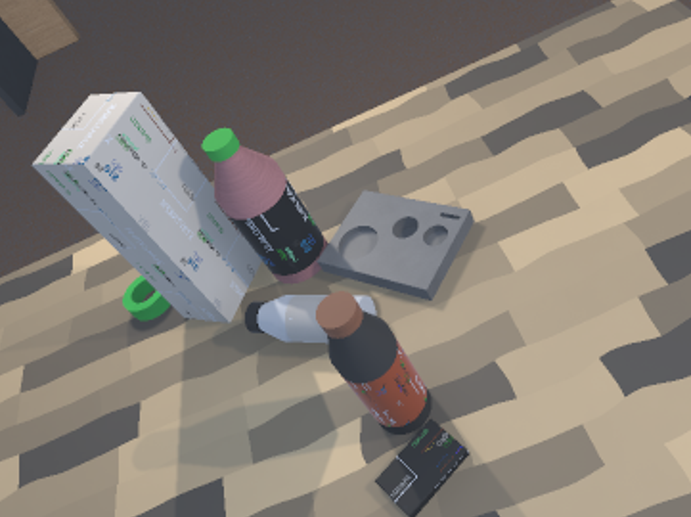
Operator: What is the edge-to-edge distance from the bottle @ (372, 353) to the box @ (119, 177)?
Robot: 19.7 centimeters
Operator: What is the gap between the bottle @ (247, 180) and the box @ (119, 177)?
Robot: 1.3 centimeters
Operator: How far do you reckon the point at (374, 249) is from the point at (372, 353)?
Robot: 20.5 centimeters
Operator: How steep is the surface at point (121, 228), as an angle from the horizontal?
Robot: 90°
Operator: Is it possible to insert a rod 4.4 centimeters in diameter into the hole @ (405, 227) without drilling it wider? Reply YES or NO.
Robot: NO
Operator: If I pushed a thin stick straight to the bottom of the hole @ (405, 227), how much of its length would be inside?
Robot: 1.7 centimeters
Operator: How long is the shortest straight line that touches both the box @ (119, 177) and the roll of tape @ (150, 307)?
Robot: 2.9 centimeters
